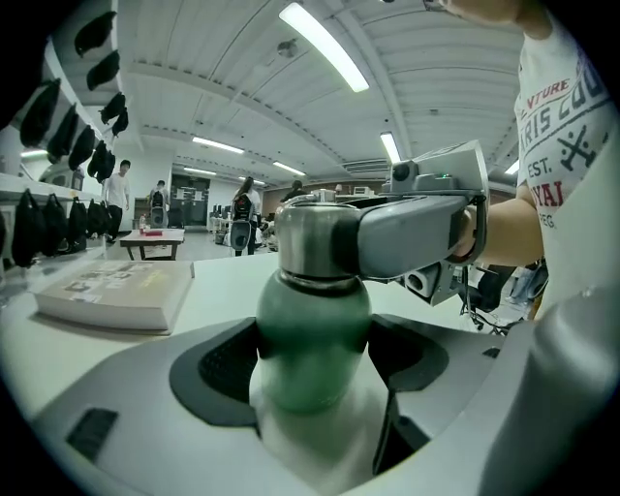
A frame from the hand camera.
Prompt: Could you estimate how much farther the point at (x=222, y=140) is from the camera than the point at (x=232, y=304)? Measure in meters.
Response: 2.81

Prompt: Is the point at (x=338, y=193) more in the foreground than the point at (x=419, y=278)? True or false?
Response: false

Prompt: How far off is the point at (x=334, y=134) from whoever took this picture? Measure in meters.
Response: 2.69

